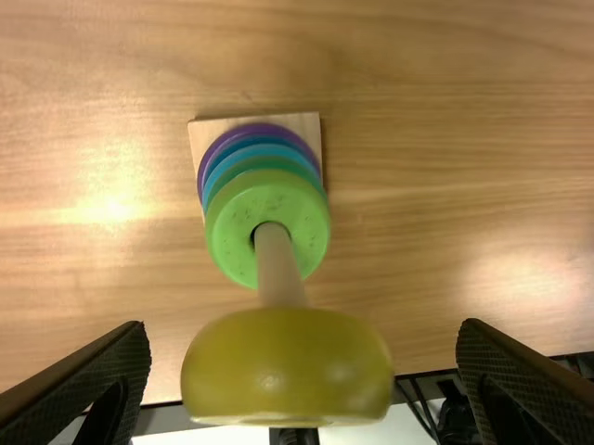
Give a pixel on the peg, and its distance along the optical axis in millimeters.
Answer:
[278,264], 119 millimeters

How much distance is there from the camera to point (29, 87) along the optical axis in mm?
220

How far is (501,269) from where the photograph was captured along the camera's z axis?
32.3 cm

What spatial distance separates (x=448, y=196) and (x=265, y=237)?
20.2cm

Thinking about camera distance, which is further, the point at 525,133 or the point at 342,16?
the point at 525,133

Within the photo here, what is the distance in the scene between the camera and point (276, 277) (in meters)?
0.113

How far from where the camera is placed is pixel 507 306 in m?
0.339

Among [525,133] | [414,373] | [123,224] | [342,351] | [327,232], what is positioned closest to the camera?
[342,351]

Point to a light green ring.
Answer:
(232, 218)

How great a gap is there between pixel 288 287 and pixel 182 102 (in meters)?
0.177

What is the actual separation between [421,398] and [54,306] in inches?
13.69

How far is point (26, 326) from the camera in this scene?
0.275 m

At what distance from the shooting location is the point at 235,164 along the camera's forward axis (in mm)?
170

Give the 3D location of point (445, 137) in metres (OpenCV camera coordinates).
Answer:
(0.109, -0.062, 0.271)

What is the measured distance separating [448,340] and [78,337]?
1.060ft

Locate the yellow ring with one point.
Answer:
(288,366)

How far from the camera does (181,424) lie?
0.346 metres

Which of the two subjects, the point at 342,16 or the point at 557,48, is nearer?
the point at 342,16

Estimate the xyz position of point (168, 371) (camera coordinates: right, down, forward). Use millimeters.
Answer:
(-112, 129, 308)

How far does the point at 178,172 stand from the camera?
0.826 ft
